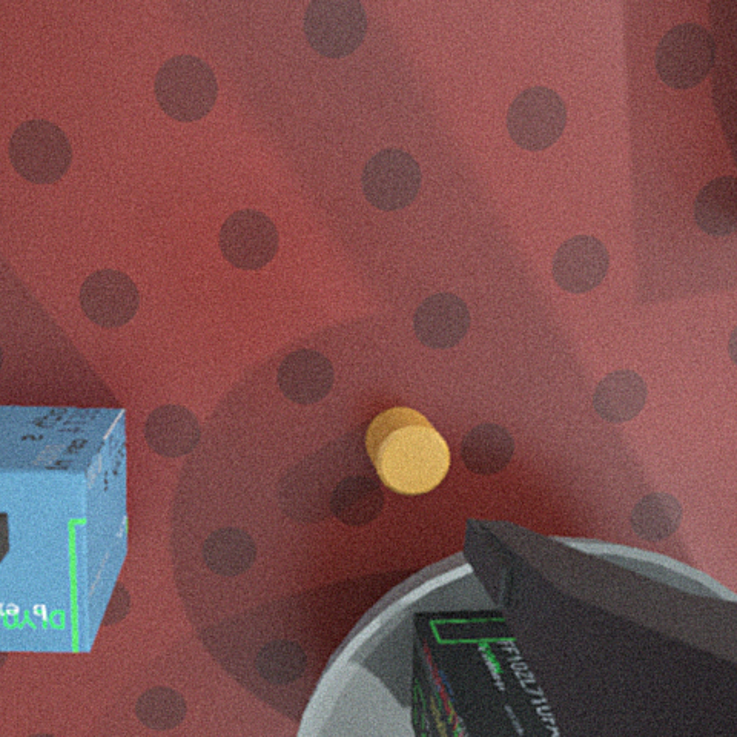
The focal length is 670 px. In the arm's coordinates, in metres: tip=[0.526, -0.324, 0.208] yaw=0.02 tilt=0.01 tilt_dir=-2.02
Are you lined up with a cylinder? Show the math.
Cylinder: at (407, 452)
Spot straight below the gripper: (247, 361)
Offset right in the image ≈ 0.054 m
Offset up in the image ≈ -0.024 m
Image right, in the arm's axes = (cos(yaw), sin(yaw)) = (cos(0.02), sin(0.02)) = (1.000, 0.020)
Image up, in the arm's axes = (-sin(yaw), cos(yaw)) = (-0.020, 1.000)
Move = offset right × image right + offset up × image up = 0.054 × (1.000, 0.020) + (-0.024) × (-0.020, 1.000) = (0.054, -0.023) m
Target = tip + move = (0.526, -0.324) + (0.054, -0.023) = (0.580, -0.347) m
Length of the move = √(0.054² + (-0.023)²) = 0.059 m
Lined up (within 0.02 m)? 0.059 ≥ 0.02, so no
